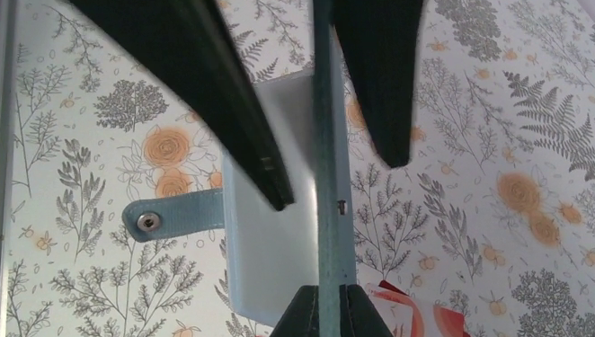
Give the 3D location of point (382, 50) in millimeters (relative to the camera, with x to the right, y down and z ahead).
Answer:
(16, -22, 72)

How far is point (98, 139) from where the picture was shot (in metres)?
0.35

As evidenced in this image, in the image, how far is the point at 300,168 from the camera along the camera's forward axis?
125 millimetres

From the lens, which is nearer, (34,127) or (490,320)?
(490,320)

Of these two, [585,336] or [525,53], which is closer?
[585,336]

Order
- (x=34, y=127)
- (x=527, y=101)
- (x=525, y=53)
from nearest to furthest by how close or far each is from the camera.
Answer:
(x=34, y=127) → (x=527, y=101) → (x=525, y=53)

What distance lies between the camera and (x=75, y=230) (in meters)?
0.32

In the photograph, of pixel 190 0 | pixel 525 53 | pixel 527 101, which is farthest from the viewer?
pixel 525 53

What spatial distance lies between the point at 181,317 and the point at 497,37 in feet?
1.56

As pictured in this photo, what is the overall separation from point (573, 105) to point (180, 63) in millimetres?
505

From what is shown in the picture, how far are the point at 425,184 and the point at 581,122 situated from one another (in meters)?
0.23

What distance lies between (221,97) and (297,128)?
2.12 inches

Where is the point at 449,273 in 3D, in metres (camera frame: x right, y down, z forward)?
(0.132, 0.091, 0.325)

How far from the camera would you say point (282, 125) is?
0.13 meters

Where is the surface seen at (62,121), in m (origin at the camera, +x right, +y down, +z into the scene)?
(-0.208, -0.042, 0.358)

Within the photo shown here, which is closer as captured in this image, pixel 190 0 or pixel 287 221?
pixel 190 0

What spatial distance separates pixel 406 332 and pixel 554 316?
13.6 cm

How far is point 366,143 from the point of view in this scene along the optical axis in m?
0.38

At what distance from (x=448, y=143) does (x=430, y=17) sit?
0.613ft

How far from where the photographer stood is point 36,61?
0.39 m

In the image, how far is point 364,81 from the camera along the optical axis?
0.260 feet

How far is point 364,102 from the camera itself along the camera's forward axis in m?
0.09

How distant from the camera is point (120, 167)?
1.127ft
